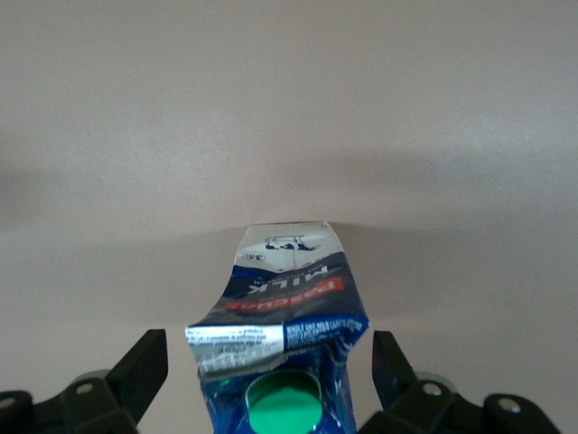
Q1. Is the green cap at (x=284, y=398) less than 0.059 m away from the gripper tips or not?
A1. Yes.

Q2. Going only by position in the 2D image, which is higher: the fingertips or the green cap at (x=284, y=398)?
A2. The fingertips.

